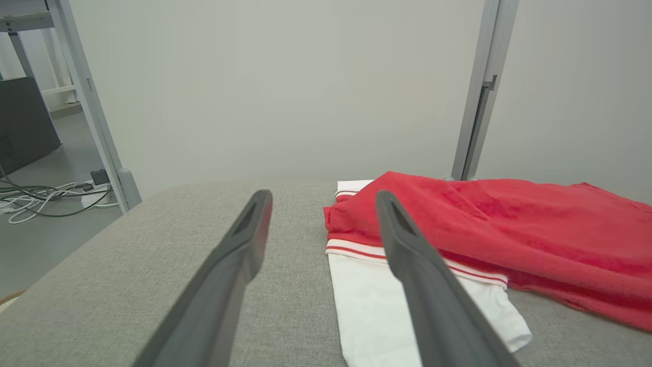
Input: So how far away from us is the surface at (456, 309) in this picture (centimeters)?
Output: roughly 6.0 cm
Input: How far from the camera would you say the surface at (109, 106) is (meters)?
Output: roughly 0.775 m
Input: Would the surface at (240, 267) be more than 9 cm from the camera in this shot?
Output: no
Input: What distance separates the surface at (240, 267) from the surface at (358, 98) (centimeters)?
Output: roughly 65.1 cm
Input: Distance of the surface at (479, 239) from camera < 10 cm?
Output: no
